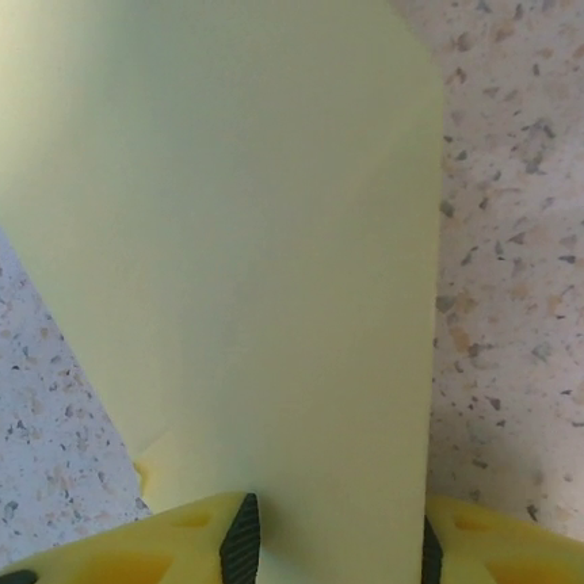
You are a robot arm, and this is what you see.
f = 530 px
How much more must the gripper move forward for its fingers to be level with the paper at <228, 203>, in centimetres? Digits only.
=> 3.4
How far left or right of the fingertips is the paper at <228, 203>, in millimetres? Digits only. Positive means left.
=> 20
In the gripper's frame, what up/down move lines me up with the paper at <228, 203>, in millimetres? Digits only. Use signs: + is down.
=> -47
